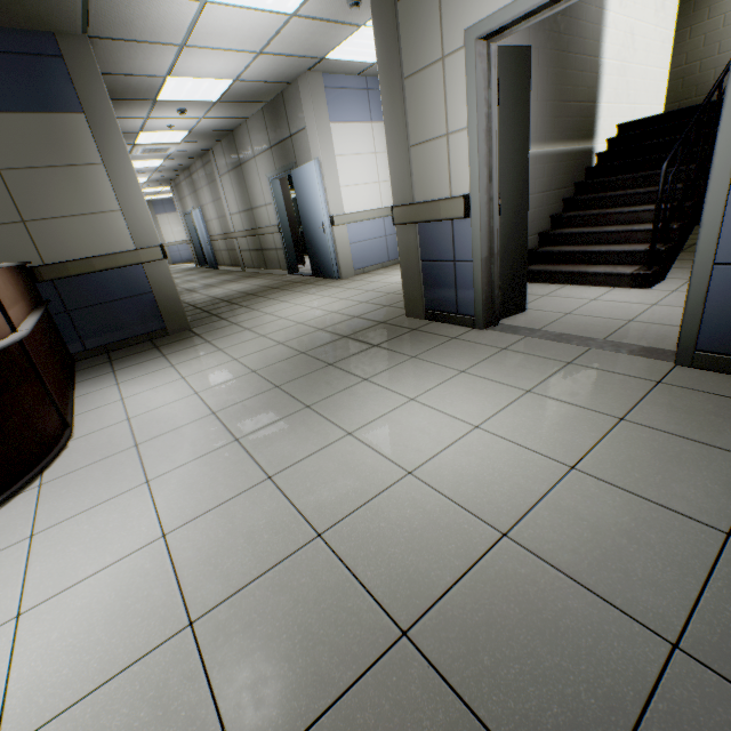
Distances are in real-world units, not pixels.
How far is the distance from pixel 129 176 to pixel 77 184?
21.4 inches

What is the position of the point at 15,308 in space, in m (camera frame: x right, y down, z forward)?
(-2.59, -0.42, 2.70)

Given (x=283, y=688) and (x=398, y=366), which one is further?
(x=398, y=366)

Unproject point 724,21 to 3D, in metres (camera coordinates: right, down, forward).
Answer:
(5.41, -5.19, 5.50)

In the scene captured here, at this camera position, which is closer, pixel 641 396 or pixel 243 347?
pixel 641 396

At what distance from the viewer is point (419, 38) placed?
2.84m

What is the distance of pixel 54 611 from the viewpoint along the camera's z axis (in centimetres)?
133

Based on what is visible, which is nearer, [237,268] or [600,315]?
[600,315]

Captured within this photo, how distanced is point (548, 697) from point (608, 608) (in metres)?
0.32

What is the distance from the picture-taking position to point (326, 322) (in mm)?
4379

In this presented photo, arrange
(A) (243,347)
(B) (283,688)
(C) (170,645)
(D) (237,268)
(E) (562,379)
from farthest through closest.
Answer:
(D) (237,268)
(A) (243,347)
(E) (562,379)
(C) (170,645)
(B) (283,688)

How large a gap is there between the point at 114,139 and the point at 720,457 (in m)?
5.93

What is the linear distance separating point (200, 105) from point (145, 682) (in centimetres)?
812

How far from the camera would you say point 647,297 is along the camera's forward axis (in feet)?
11.3

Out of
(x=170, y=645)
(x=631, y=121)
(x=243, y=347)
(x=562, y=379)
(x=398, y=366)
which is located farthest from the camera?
(x=631, y=121)

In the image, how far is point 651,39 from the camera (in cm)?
556

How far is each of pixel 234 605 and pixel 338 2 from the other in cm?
560

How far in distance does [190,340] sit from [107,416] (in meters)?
1.87

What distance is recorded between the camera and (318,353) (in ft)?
11.3

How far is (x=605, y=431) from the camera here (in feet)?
5.85

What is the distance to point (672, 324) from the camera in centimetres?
280

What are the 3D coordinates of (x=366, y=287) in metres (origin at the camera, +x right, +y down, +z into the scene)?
(0.01, -1.28, 5.99)

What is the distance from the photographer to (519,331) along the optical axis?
3129 millimetres
